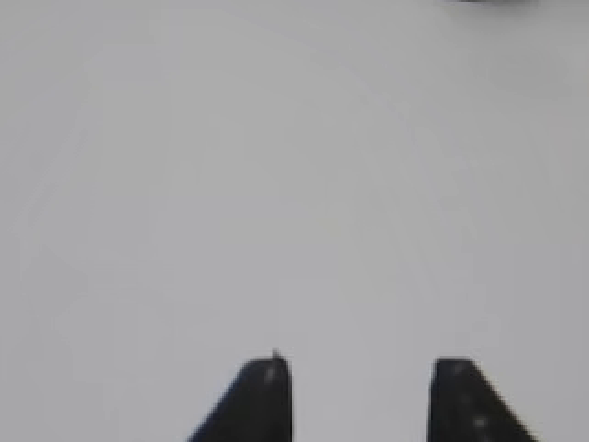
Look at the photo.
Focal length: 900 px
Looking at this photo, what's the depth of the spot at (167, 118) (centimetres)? Roughly 48.2 centimetres from the viewpoint.
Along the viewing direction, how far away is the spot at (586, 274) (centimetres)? Approximately 39.9 centimetres.
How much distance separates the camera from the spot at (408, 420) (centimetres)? It's about 36.4 centimetres away.
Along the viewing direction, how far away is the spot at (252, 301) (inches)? The depth is 15.9 inches.
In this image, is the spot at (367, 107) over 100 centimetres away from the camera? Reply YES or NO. NO
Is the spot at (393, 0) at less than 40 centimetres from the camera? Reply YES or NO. NO
